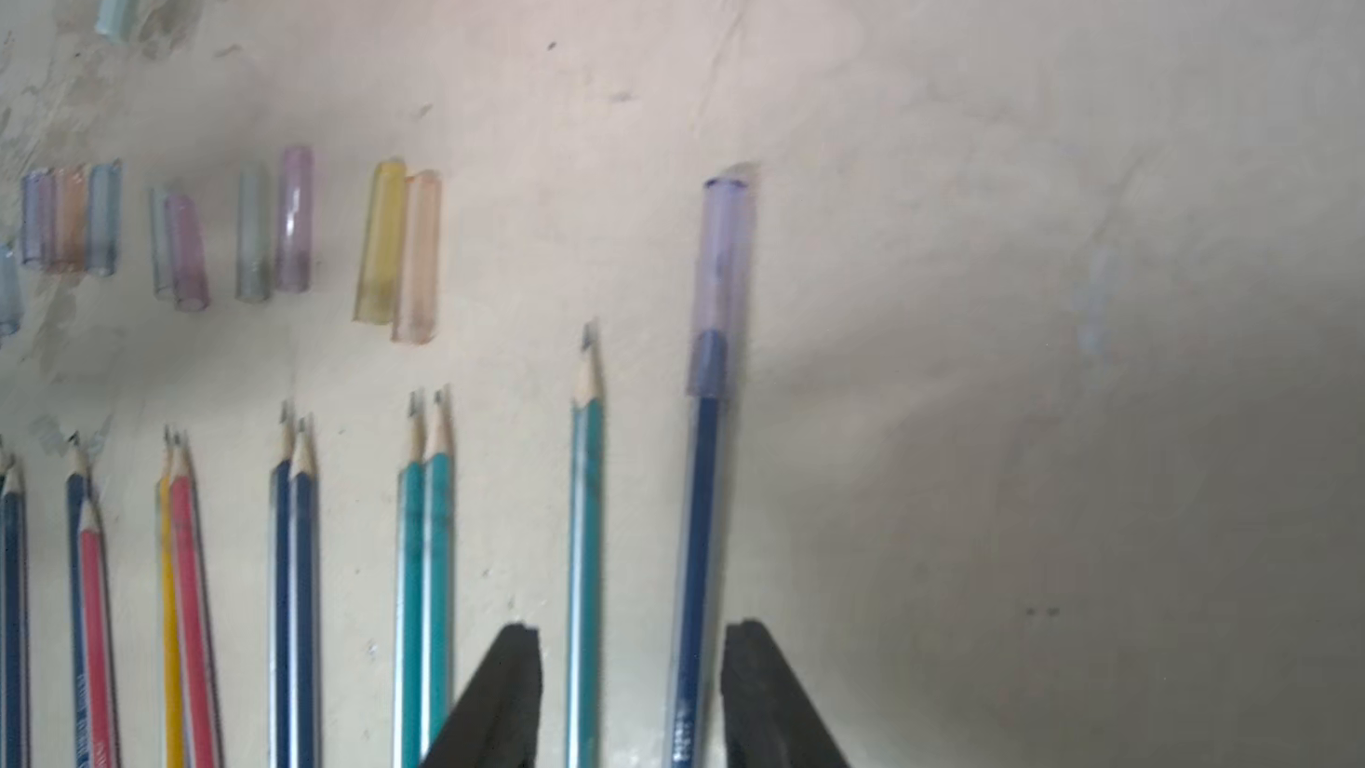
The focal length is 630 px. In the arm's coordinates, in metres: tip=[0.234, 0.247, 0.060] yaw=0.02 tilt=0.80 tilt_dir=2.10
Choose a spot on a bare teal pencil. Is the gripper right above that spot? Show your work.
Bare teal pencil: pixel (586, 533)
Going straight down, the gripper lands at: (736, 606)
Error right in the image ≈ -0.035 m
Error up in the image ≈ 0.013 m
Image right, in the arm's axes = (cos(yaw), sin(yaw)) = (cos(0.02), sin(0.02)) = (1.000, 0.020)
Image up, in the arm's axes = (-sin(yaw), cos(yaw)) = (-0.020, 1.000)
Move = error right × image right + error up × image up = -0.035 × (1.000, 0.020) + 0.013 × (-0.020, 1.000) = (-0.035, 0.012) m
New position = tip + move = (0.234, 0.247) + (-0.035, 0.012) = (0.199, 0.259) m
Distance to move = √((-0.035)² + 0.012²) = 0.037 m
Lined up (within 0.02 m)? 0.037 ≥ 0.02, so no
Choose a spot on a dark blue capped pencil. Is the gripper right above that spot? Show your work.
Dark blue capped pencil: pixel (700, 533)
Going straight down, the gripper lands at: (736, 606)
Error right in the image ≈ -0.006 m
Error up in the image ≈ 0.014 m
Image right, in the arm's axes = (cos(yaw), sin(yaw)) = (cos(0.02), sin(0.02)) = (1.000, 0.020)
Image up, in the arm's axes = (-sin(yaw), cos(yaw)) = (-0.020, 1.000)
Move = error right × image right + error up × image up = -0.006 × (1.000, 0.020) + 0.014 × (-0.020, 1.000) = (-0.006, 0.014) m
New position = tip + move = (0.234, 0.247) + (-0.006, 0.014) = (0.228, 0.261) m
Distance to move = √((-0.006)² + 0.014²) = 0.015 m
Lined up (within 0.02 m)? 0.015 < 0.02, so yes
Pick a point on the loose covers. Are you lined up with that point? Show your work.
Loose covers: pixel (420, 257)
Going straight down, the gripper lands at: (736, 606)
Error right in the image ≈ -0.094 m
Error up in the image ≈ 0.085 m
Image right, in the arm's axes = (cos(yaw), sin(yaw)) = (cos(0.02), sin(0.02)) = (1.000, 0.020)
Image up, in the arm's axes = (-sin(yaw), cos(yaw)) = (-0.020, 1.000)
Move = error right × image right + error up × image up = -0.094 × (1.000, 0.020) + 0.085 × (-0.020, 1.000) = (-0.096, 0.083) m
New position = tip + move = (0.234, 0.247) + (-0.096, 0.083) = (0.138, 0.330) m
Distance to move = √((-0.096)² + 0.083²) = 0.127 m
Lined up (within 0.02 m)? 0.127 ≥ 0.02, so no
